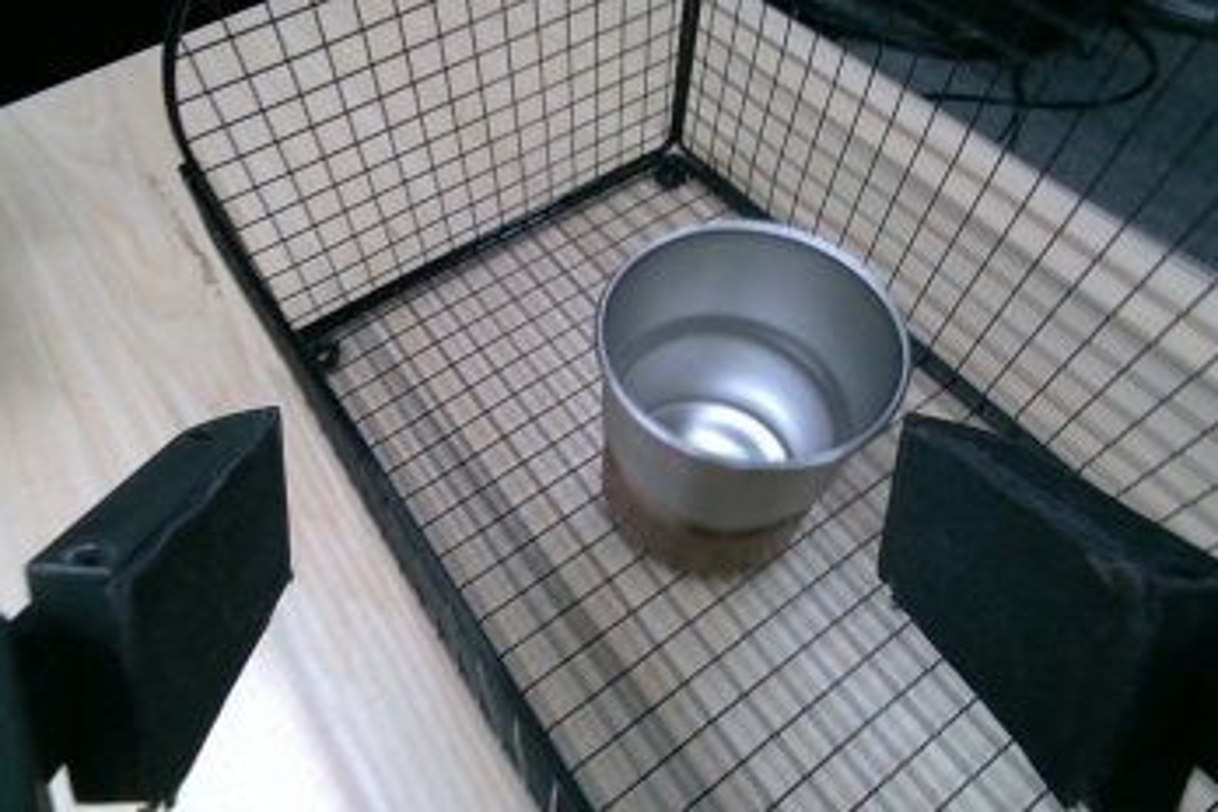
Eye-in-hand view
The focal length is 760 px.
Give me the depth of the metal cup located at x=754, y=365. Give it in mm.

249 millimeters

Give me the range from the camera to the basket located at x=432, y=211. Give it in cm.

35.7 centimeters

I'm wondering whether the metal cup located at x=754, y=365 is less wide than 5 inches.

Yes

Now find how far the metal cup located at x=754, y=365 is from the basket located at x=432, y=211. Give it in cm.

17.6 centimeters

